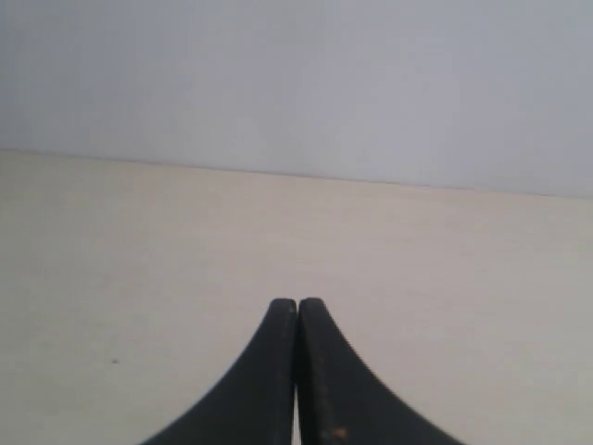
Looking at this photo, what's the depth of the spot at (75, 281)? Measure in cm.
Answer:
about 52.9 centimetres
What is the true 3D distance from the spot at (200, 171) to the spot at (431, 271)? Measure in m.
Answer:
about 0.391 metres
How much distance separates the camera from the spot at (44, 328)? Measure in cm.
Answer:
about 47.1 centimetres
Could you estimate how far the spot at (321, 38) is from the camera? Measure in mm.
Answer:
about 572 millimetres
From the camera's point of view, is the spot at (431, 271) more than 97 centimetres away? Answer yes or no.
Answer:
no
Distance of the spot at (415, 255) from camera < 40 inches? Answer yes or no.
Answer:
yes
